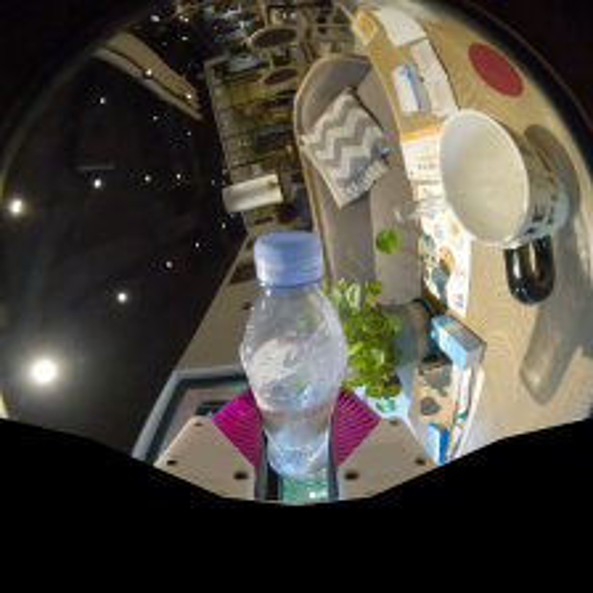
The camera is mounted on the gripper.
distance camera the small green leafy plant @ x=369, y=329
I need it in cm. No need to be exact. Number only. 40
distance camera point x=480, y=197
I need it in cm. No need to be exact. Number only. 12
distance camera point x=221, y=205
I need it in cm. No need to be exact. Number only. 491
